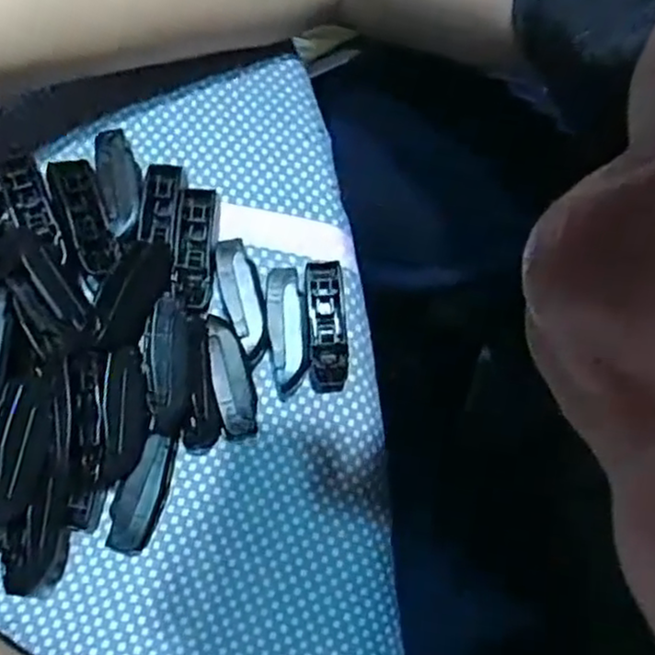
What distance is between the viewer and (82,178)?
0.308m

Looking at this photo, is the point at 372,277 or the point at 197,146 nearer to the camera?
the point at 197,146

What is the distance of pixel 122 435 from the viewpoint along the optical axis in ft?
0.941

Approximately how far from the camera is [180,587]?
0.292 m

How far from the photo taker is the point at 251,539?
11.64 inches

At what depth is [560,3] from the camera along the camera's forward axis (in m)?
0.257

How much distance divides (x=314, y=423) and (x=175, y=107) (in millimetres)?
172

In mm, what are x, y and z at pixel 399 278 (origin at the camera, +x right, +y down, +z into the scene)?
(50, -34, 473)

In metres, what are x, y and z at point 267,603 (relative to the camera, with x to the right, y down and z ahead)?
(-0.026, 0.117, 0.290)

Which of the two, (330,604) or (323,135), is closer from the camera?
(330,604)

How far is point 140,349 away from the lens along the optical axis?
11.46 inches

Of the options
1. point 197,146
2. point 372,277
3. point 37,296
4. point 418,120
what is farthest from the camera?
point 372,277

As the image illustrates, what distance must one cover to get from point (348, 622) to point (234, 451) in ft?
0.288

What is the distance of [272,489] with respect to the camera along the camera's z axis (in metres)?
0.301

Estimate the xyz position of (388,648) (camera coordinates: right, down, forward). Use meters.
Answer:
(0.026, 0.139, 0.295)

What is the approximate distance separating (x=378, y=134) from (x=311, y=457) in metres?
0.210

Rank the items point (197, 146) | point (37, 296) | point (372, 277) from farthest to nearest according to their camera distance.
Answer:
point (372, 277)
point (197, 146)
point (37, 296)

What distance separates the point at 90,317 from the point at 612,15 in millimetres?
232

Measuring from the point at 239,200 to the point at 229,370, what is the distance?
0.282 feet

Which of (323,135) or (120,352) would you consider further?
(323,135)

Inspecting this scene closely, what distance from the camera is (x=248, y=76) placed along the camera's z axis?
1.123 ft

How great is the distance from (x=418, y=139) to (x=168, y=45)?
16.4cm

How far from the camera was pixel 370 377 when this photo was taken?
31.6 centimetres
